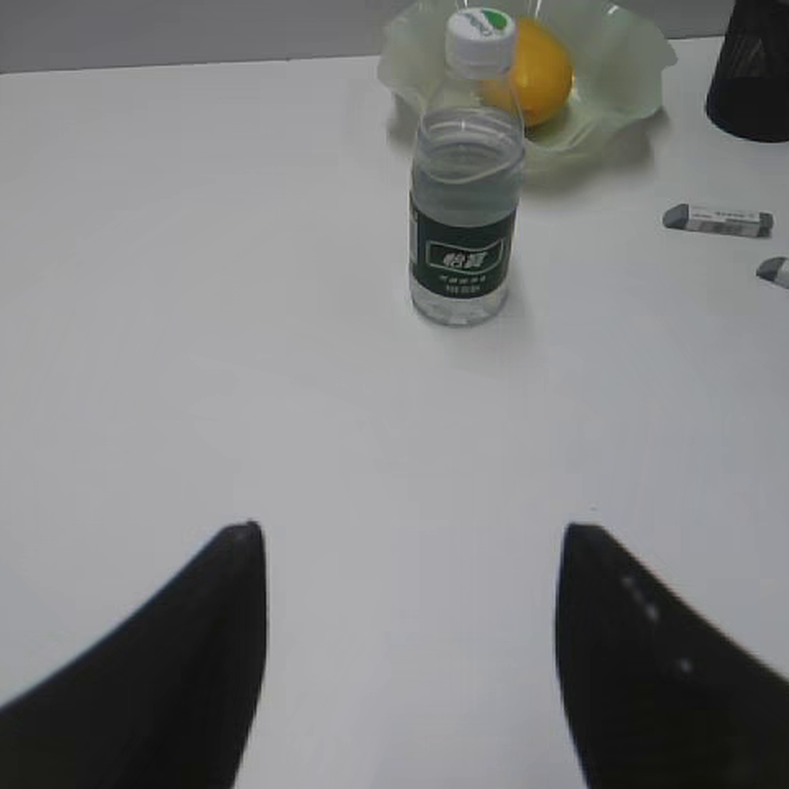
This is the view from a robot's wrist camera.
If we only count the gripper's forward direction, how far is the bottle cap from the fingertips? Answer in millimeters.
293 millimeters.
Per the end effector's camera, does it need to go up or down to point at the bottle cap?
Up.
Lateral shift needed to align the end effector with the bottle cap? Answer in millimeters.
Right by 35 millimeters.
